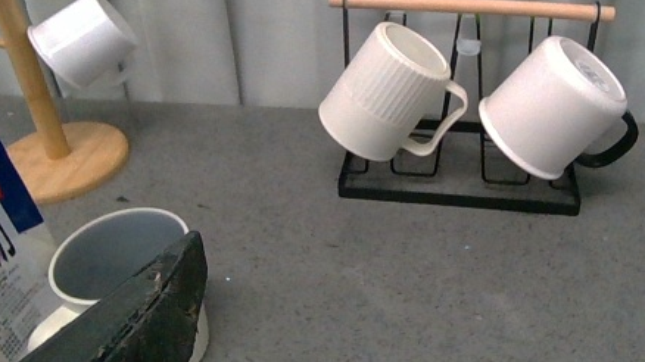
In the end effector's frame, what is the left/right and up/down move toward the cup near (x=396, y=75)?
Left: 0.001 meters, then down: 0.137 meters
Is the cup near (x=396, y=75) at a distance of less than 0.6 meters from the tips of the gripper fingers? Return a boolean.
True
